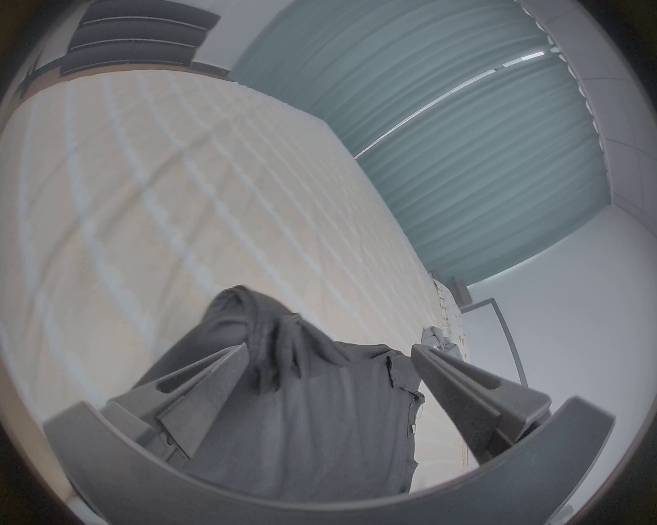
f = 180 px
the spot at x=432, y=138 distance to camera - 1.063 m
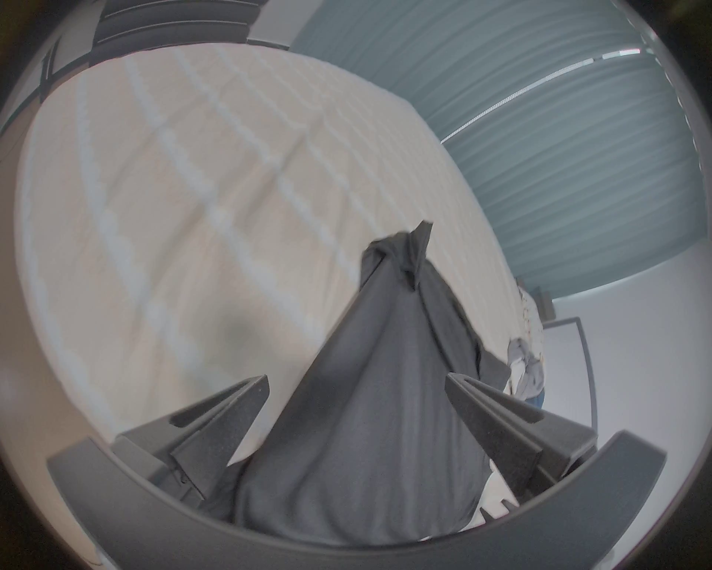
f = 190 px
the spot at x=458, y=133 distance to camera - 1.022 m
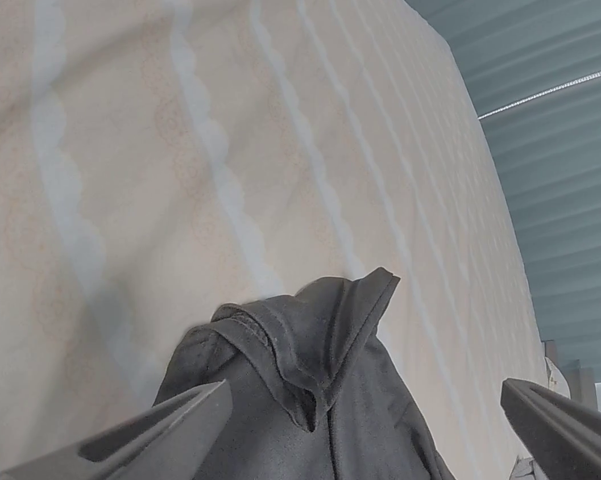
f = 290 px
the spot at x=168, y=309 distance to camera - 0.125 m
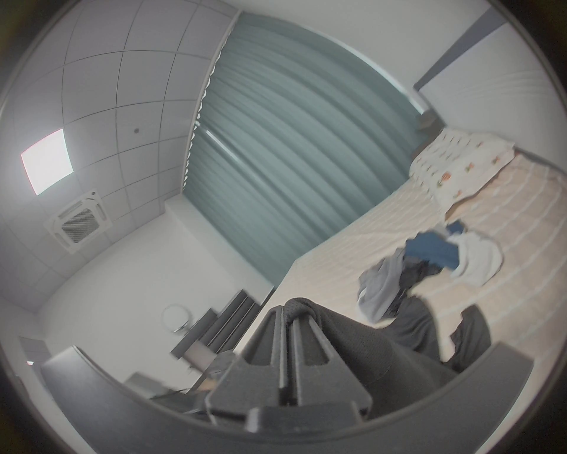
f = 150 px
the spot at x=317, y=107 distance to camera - 1.203 m
